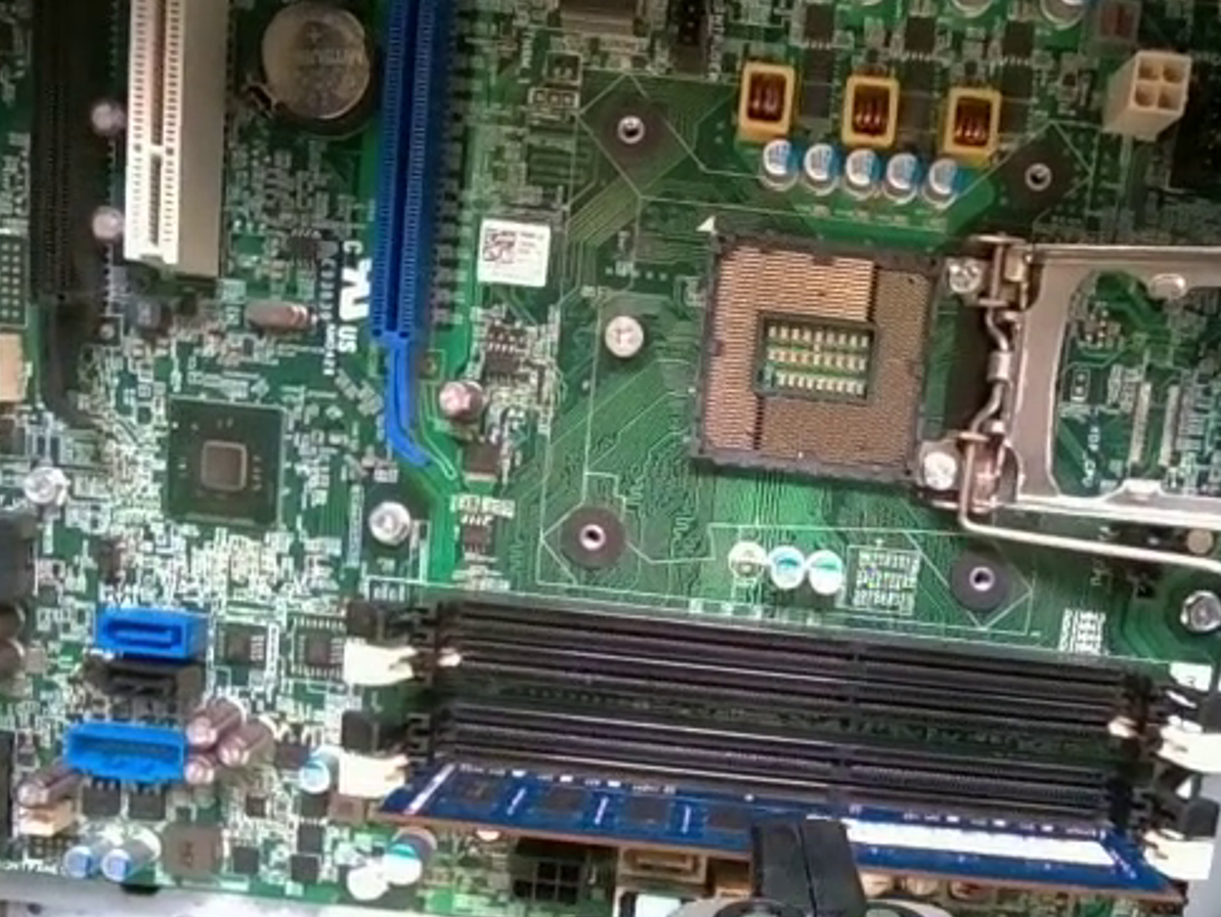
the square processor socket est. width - 41 mm
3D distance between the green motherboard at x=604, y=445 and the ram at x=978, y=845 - 101 mm
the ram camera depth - 179 mm
